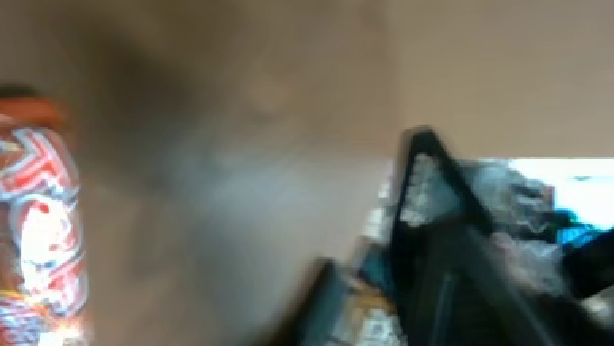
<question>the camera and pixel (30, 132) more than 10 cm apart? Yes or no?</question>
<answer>yes</answer>
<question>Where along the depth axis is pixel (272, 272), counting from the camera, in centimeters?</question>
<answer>About 45.2 cm.</answer>
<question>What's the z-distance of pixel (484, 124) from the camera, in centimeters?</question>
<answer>85.3 cm from the camera.</answer>
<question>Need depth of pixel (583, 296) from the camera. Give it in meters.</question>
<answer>About 0.246 m.</answer>
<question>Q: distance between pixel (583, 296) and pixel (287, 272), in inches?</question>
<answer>It's about 10.9 in.</answer>
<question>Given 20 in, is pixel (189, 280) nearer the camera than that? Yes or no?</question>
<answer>yes</answer>
